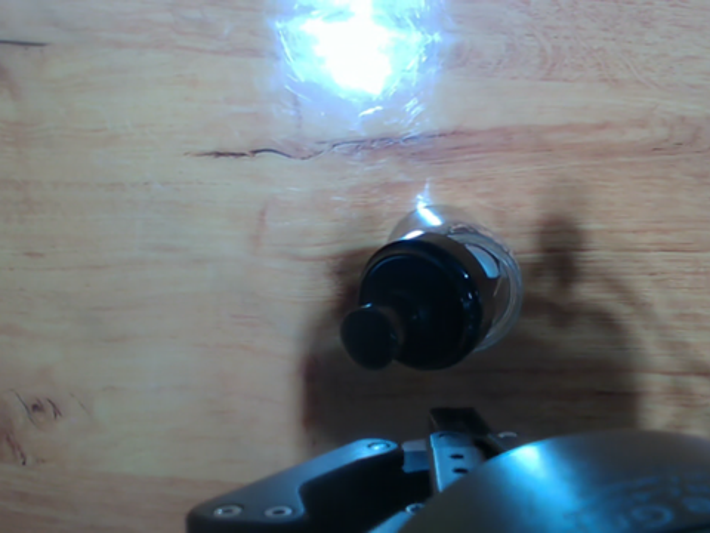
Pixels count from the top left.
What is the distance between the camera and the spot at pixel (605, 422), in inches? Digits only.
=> 17.5
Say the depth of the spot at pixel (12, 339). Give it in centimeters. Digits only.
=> 43.4
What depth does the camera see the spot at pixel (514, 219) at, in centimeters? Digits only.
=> 41.7
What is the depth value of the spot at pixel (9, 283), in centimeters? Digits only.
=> 42.6
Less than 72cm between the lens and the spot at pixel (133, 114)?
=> yes
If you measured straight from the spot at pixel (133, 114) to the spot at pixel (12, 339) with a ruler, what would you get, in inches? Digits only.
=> 6.6
